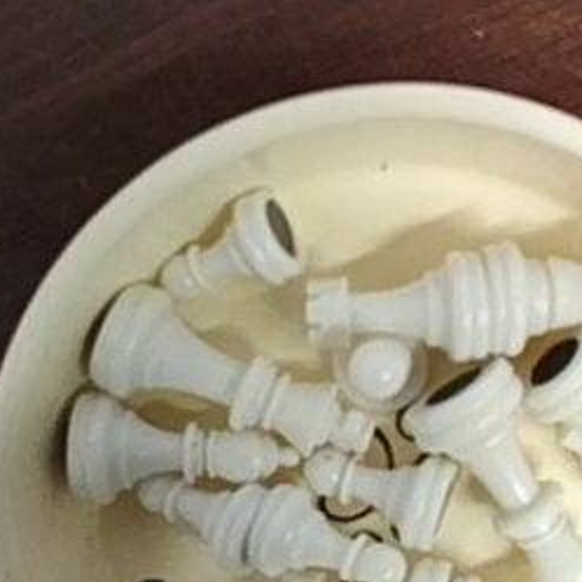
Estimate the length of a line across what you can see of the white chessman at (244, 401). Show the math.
Real size ≈ 4.0 cm
Edge pixels: (101, 323), (323, 444)
Apparent size = √((323 − 101)² + (444 − 323)²) = 253 px
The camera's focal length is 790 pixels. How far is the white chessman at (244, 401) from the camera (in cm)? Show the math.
Distance from the camera = focal length × real size / apparent size = 790 × 4.0 / 253 = 12.5 cm
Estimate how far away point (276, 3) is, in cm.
15.2
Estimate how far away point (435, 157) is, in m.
0.122
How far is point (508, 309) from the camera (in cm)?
11.2
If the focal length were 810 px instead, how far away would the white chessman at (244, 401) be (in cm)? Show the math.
Distance from the camera = focal length × real size / apparent size = 810 × 4.0 / 253 = 12.8 cm
